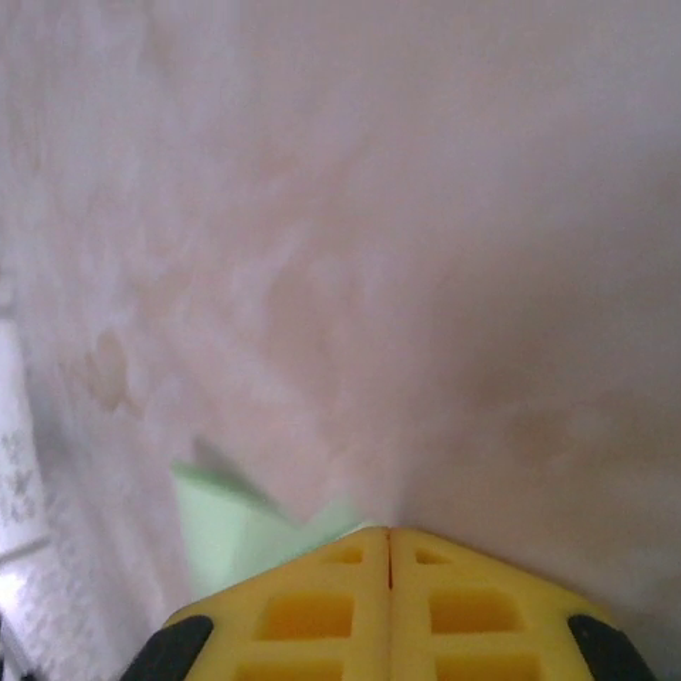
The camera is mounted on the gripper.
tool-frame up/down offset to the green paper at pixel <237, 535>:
down by 1.1 inches
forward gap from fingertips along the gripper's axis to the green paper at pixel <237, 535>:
1.3 inches
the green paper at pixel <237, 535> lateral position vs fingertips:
left by 1.4 inches
